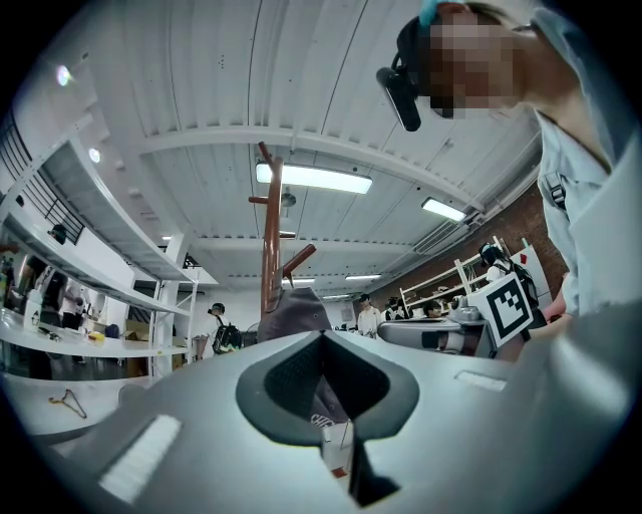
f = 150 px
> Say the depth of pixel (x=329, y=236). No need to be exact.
About 311 centimetres.
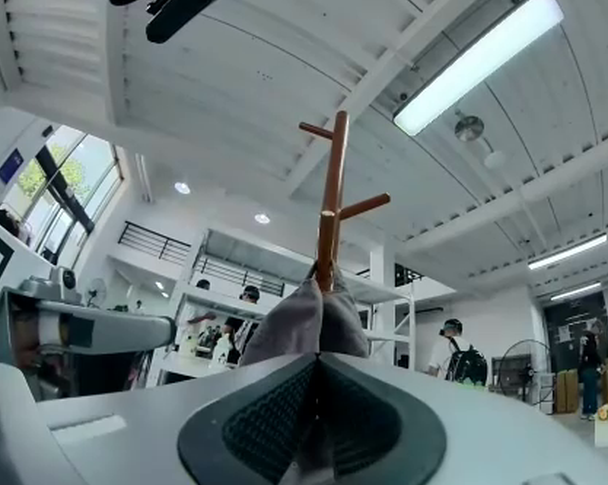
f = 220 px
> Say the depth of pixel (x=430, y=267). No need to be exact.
About 337 centimetres.
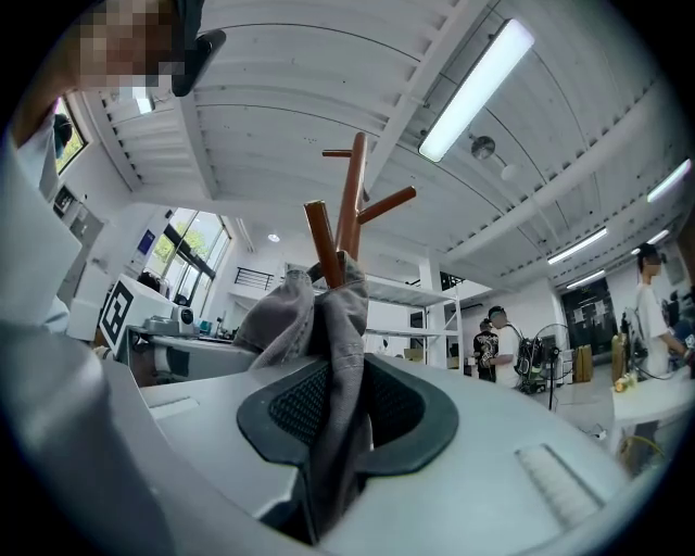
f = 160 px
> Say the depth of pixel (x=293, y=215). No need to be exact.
About 215 centimetres.
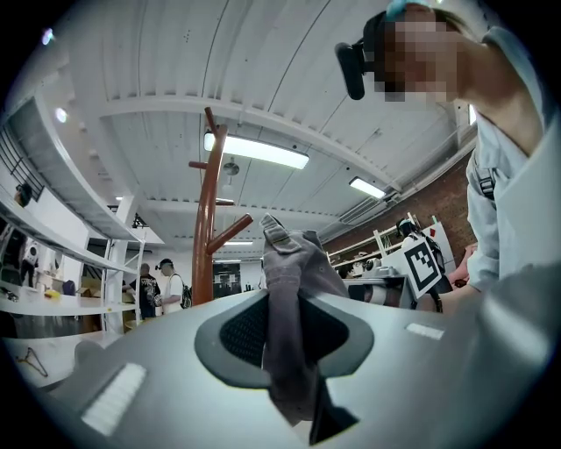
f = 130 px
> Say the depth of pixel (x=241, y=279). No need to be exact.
About 480 centimetres.
